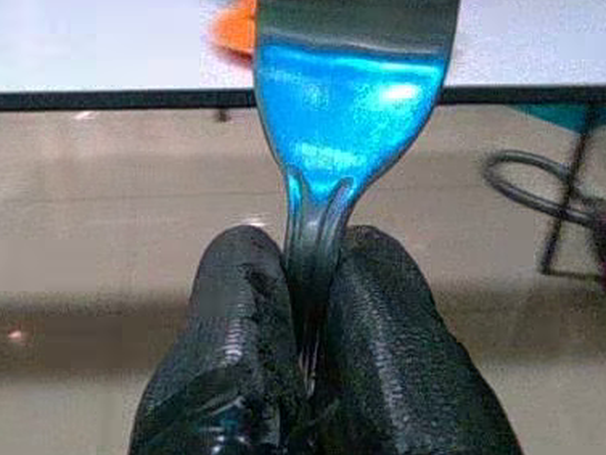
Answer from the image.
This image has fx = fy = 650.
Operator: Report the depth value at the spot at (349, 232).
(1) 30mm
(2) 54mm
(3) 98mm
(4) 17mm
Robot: 3
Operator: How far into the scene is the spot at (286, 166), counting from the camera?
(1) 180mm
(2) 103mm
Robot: 2
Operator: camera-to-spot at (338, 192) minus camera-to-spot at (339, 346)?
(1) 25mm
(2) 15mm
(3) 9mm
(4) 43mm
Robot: 1
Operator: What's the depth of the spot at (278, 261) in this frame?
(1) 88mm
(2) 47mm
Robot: 1
